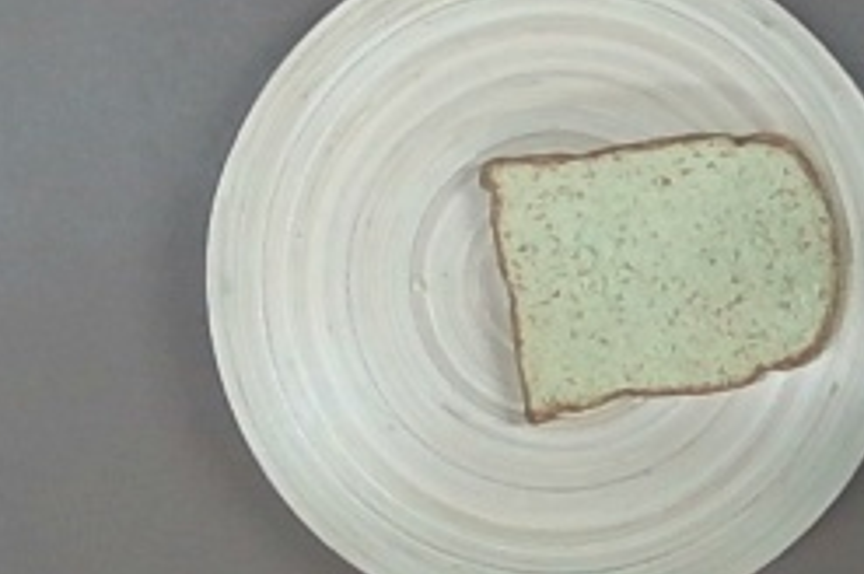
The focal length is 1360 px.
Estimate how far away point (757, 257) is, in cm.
57.9
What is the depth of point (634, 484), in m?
0.610
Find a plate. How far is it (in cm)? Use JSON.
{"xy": [362, 344], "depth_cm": 60.8}
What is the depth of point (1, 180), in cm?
62.0
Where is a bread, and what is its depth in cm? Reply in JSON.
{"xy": [673, 267], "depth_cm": 58.5}
